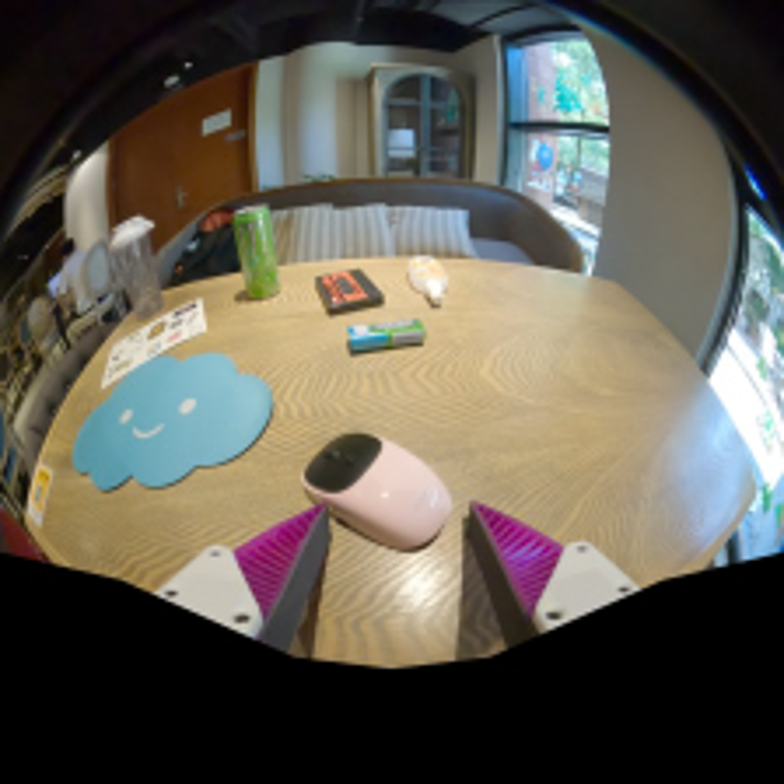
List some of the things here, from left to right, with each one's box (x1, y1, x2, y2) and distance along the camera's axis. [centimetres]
blue cloud-shaped mat: [74, 354, 273, 490], 26.1 cm
white printed paper: [102, 298, 206, 388], 41.7 cm
green can: [231, 206, 280, 298], 36.4 cm
striped cushion: [273, 203, 340, 266], 110.4 cm
pink computer mouse: [301, 434, 452, 550], 18.1 cm
black and red box: [315, 270, 385, 315], 41.5 cm
striped cushion: [332, 203, 396, 259], 110.8 cm
blue and green packet: [346, 318, 427, 354], 32.6 cm
striped cushion: [388, 206, 476, 259], 111.8 cm
white plastic bottle: [410, 256, 448, 308], 43.7 cm

